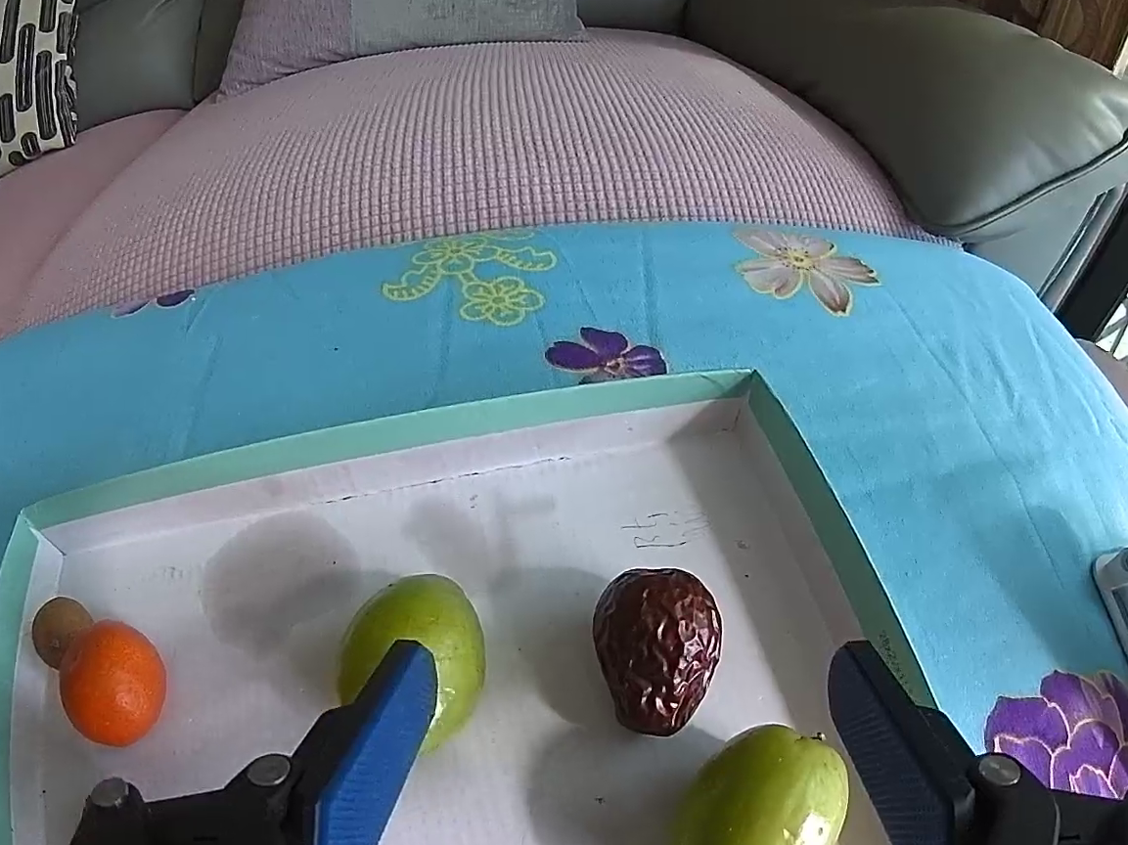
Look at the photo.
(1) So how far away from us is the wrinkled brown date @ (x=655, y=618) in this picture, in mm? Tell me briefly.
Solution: 146 mm.
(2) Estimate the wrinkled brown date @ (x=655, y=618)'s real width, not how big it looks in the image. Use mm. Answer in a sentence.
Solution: My estimate is 32 mm.
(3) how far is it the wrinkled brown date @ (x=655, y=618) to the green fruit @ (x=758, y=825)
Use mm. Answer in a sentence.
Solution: The distance is about 57 mm.
